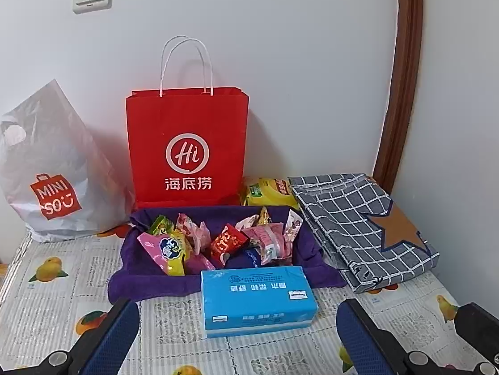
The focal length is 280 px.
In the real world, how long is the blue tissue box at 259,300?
6.0in

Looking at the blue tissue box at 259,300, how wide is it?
3.6in

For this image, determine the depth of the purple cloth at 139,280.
15.7in

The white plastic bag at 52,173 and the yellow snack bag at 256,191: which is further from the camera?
the yellow snack bag

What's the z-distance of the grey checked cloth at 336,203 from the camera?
25.0in

